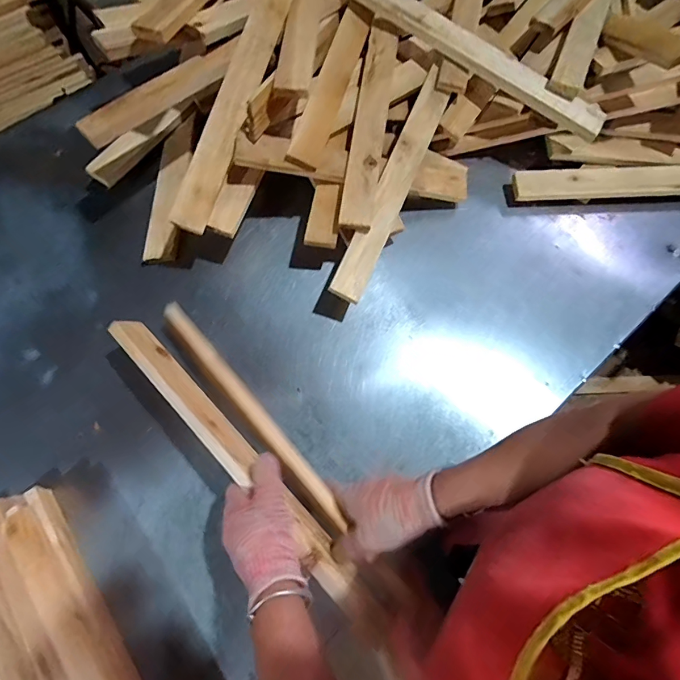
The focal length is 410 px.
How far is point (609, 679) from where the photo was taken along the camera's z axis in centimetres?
18.8

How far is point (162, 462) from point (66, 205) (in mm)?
484

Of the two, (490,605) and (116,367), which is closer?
(490,605)

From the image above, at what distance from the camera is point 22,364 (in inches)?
24.99

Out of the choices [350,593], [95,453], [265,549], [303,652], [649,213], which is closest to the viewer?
[303,652]

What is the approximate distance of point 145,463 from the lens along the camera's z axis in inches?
23.17

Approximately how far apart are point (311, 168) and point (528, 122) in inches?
15.71

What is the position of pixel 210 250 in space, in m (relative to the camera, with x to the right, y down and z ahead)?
(-0.218, -0.151, 0.693)

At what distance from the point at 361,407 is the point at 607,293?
474 mm

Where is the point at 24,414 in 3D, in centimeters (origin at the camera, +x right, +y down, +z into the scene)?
(-46.5, 10.9, 60.6)

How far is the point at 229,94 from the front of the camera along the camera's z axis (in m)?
0.623

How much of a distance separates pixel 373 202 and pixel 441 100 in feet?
0.812

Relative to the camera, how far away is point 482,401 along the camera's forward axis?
2.042ft

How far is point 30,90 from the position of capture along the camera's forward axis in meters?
0.910

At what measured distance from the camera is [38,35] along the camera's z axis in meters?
0.960

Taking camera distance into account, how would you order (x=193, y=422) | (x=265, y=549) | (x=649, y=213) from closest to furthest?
(x=265, y=549) < (x=193, y=422) < (x=649, y=213)

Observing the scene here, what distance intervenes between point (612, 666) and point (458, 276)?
0.581m

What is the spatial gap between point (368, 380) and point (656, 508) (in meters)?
0.428

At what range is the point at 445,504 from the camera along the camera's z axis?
428mm

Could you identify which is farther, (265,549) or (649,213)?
(649,213)

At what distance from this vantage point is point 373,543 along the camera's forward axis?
17.45 inches

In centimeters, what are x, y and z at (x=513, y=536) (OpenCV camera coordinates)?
(11.4, 12.9, 27.0)

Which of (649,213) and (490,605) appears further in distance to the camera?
(649,213)
